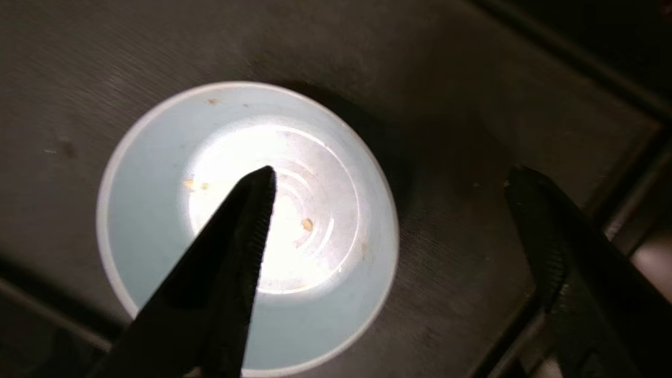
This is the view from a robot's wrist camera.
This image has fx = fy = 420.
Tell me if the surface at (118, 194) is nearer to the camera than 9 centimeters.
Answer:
no
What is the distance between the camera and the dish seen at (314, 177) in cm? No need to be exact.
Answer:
Estimated at 20 centimeters.
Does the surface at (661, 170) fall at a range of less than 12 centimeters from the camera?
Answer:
no
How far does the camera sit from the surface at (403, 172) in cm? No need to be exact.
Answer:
It's roughly 20 centimeters from the lens.
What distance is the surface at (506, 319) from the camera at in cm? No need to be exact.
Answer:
Close to 21 centimeters.
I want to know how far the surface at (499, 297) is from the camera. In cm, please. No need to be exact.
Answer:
Close to 21 centimeters.
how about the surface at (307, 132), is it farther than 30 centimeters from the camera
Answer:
no
